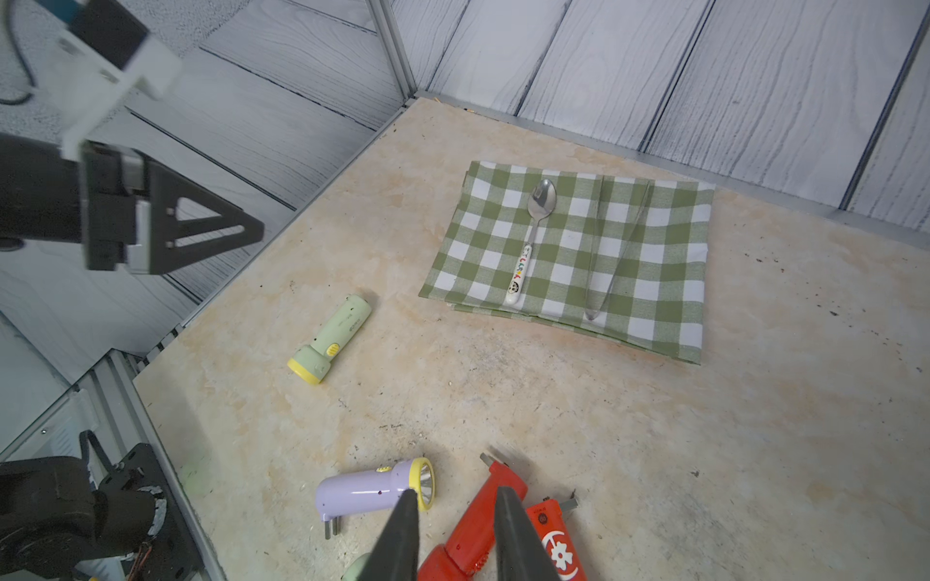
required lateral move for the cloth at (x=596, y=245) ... right
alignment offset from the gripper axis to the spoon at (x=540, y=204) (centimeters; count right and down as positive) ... (+11, -1)
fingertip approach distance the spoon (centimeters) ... 38
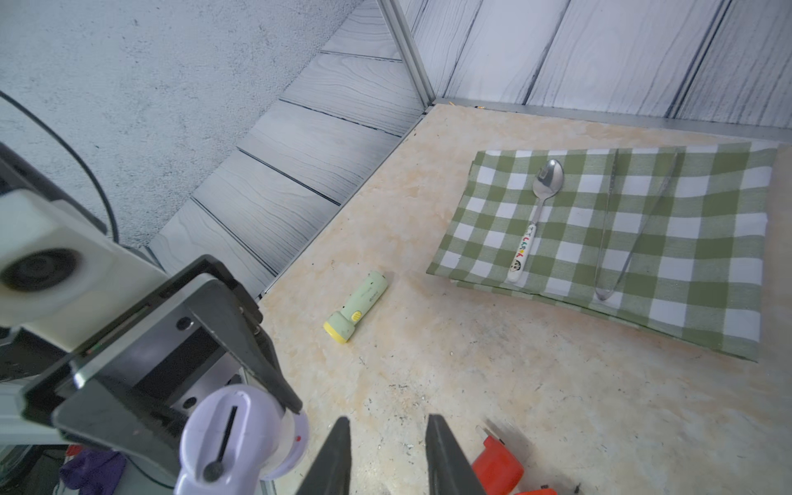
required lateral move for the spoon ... right
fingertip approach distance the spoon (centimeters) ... 32
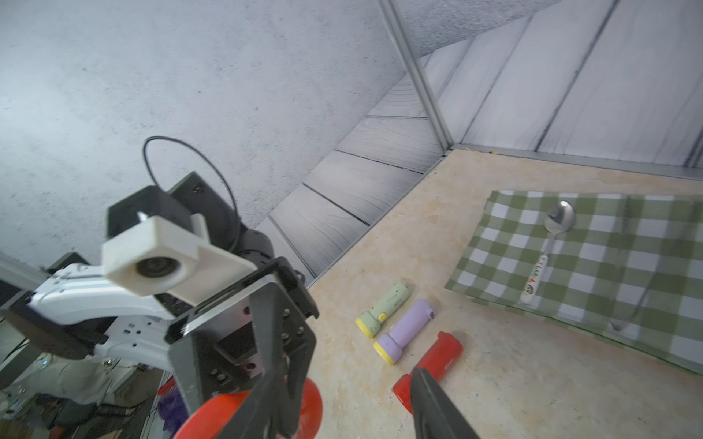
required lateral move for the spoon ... right
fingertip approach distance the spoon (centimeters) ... 30
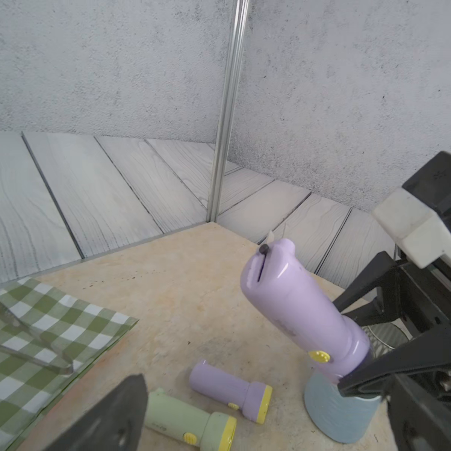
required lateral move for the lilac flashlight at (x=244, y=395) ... left
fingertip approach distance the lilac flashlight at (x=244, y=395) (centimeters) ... 16
